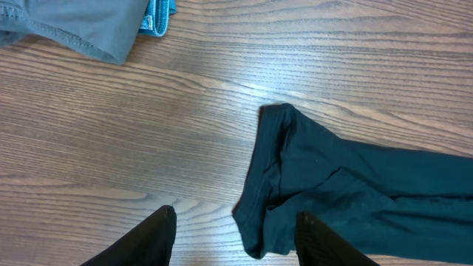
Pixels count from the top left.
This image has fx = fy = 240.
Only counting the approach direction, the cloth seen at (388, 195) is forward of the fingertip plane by 18.7 cm.
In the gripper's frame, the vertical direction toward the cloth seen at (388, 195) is down.
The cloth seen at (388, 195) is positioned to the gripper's right.
